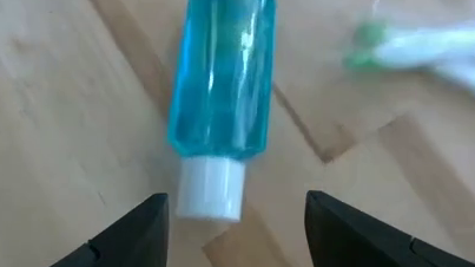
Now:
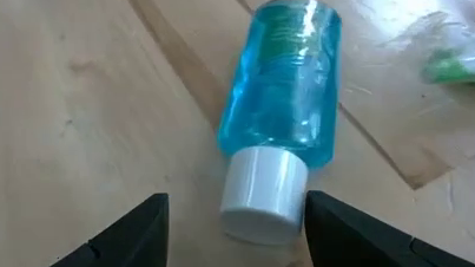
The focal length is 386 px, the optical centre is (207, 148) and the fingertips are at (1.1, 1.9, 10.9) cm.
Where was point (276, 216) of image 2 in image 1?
[226, 219]
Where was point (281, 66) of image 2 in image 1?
[225, 72]
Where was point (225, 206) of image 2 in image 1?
[183, 208]
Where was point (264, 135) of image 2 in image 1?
[211, 143]
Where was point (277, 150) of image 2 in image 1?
[222, 160]
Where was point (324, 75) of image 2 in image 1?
[260, 75]
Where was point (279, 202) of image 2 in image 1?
[227, 207]
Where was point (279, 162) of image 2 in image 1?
[225, 172]
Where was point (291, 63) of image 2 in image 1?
[234, 69]
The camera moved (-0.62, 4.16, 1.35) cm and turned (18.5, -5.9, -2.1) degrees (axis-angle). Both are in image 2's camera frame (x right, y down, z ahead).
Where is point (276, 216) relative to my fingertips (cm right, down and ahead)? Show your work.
In image 1: (226, 219)
Lens distortion: small
Without the rotation = (226, 219) rotated by (-18.5, 5.9, 2.1) degrees = (266, 365)
Parallax in y = 365 - 216 = 149 px
Pixels from centre = 365 - 148 = 217 px
Depth = (focal length · move down - pixels from centre · move ahead) / parallax = (386 · 4.16 - 217 · 1.35) / 149 = (1605.76 - 292.95) / 149 = 1312.81 / 149 = 8.8 cm
Right of the camera = (x - centre x) · depth / focal length = (276 - 207) · 8.8 / 386 = 1.6 cm
Down from the camera = (y - centre y) · depth / focal length = (216 - 148) · 8.8 / 386 = 1.6 cm
Offset = (right, down, depth) - fingertips = (1.6, 1.6, 8.8) - (1.1, 1.9, 10.9) = (0.5, -0.3, -2.1) cm
Between the fingers? yes
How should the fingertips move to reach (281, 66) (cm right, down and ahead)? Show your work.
In image 1: (225, 72)
Lens distortion: small
Without the rotation = (225, 72) rotated by (-18.5, 5.9, 2.1) degrees = (266, 199)
Parallax in y = 199 - 66 = 133 px
Pixels from centre = 199 - 148 = 51 px
Depth = (focal length · move down - pixels from centre · move ahead) / parallax = (386 · 4.16 - 51 · 1.35) / 133 = (1605.76 - 68.85) / 133 = 1536.91 / 133 = 11.6 cm
Right of the camera = (x - centre x) · depth / focal length = (281 - 207) · 11.6 / 386 = 2.2 cm
Down from the camera = (y - centre y) · depth / focal length = (66 - 148) · 11.6 / 386 = -2.5 cm
Offset = (right, down, depth) - fingertips = (2.2, -2.5, 11.6) - (1.1, 1.9, 10.9) = (1.1, -4.4, 0.7) cm
Between the fingers? no
